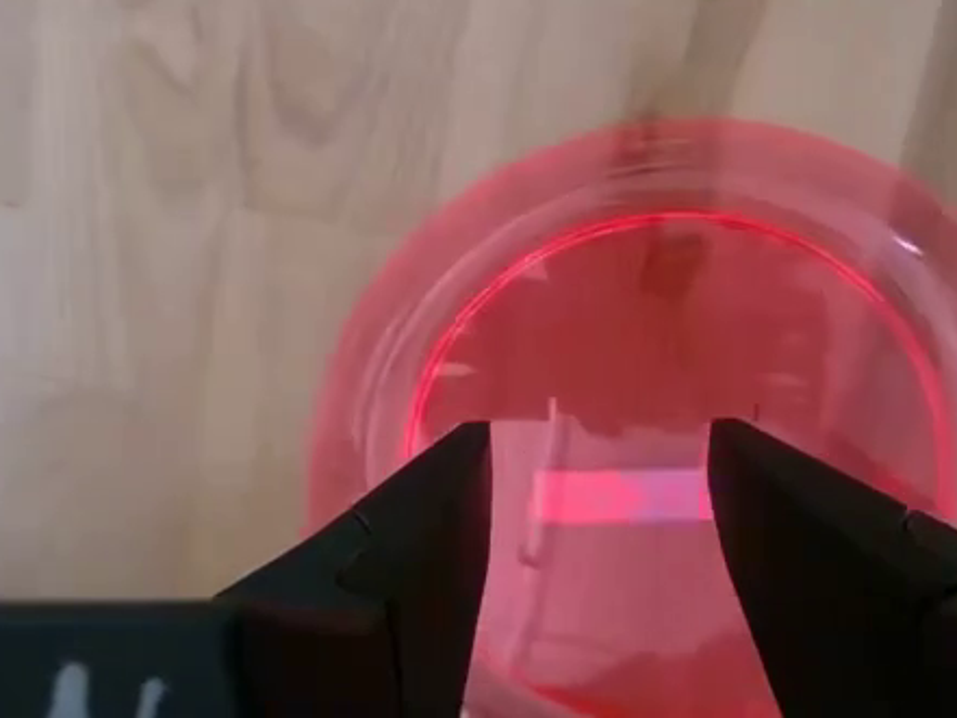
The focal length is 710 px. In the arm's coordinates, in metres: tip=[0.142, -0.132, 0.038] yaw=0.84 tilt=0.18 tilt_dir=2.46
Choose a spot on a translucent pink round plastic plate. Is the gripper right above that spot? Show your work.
Translucent pink round plastic plate: at (702, 372)
Going straight down, the gripper lands at: (579, 384)
Gap right in the image: about 0.027 m
Gap up in the image: about 0.003 m
Image right, in the arm's axes = (cos(yaw), sin(yaw)) = (cos(0.84), sin(0.84)) = (0.667, 0.745)
Image up, in the arm's axes = (-sin(yaw), cos(yaw)) = (-0.745, 0.667)
Move = gap right * image right + gap up * image up = 0.027 * (0.667, 0.745) + 0.003 * (-0.745, 0.667) = (0.016, 0.022) m
Target = tip + move = (0.142, -0.132) + (0.016, 0.022) = (0.158, -0.110) m
Distance to move = sqrt(0.016^2 + 0.022^2) = 0.027 m
Lined up (within 0.02 m)? 0.027 >= 0.02, so no
